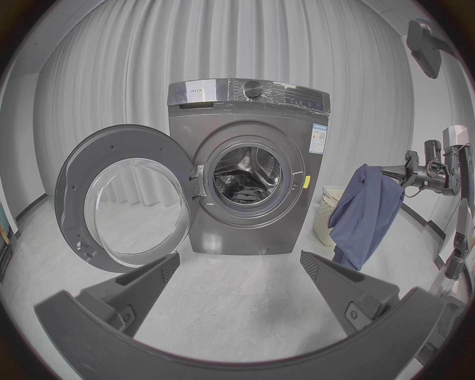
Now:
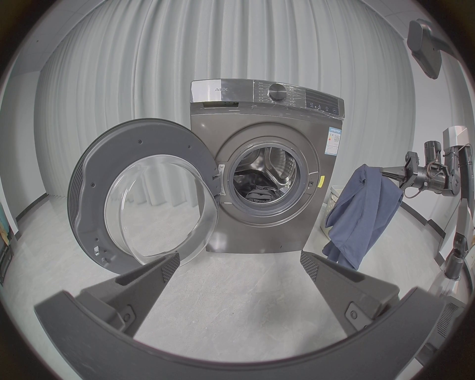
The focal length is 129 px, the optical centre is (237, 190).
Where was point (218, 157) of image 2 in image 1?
[196, 159]
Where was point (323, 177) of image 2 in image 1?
[308, 177]
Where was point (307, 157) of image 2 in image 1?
[289, 156]
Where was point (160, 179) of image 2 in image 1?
[152, 180]
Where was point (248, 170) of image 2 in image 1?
[236, 170]
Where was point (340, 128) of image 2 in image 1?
[326, 124]
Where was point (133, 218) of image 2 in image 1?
[127, 218]
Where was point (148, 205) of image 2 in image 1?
[141, 206]
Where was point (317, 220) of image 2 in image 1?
[308, 221]
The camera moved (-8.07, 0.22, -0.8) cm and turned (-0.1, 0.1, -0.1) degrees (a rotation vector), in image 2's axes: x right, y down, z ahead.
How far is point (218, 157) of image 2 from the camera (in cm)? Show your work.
Match in image 1: (196, 159)
Lens distortion: small
Without the rotation = (196, 159) rotated by (0.1, -0.1, 0.1) degrees = (196, 159)
Disparity in x = 196 - 218 = -22 px
Pixels from centre = 196 - 237 = -41 px
Depth = (focal length · move right - pixels from centre · move ahead) / disparity = (129 · (-8.07) - (-41) · (-0.8)) / (-22) = (-1041.03 - 32.8) / (-22) = -1073.83 / (-22) = 48.8 cm
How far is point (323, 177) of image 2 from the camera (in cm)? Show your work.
Match in image 1: (308, 177)
Lens distortion: too large to triangulate
Estimated depth ≈ 49.5 cm
